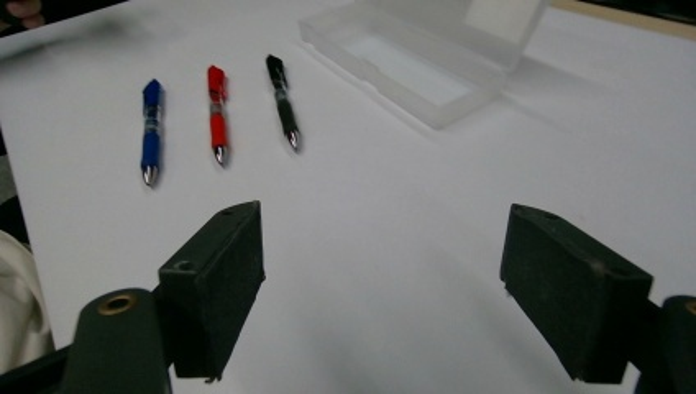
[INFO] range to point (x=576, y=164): 227 mm.
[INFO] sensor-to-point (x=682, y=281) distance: 171 mm.
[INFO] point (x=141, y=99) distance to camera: 326 mm.
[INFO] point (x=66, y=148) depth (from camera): 283 mm.
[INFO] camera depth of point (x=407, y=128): 265 mm.
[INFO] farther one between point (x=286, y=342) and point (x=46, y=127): Point (x=46, y=127).
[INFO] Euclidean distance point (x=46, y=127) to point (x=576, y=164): 418 mm.
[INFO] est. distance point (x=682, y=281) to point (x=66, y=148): 409 mm.
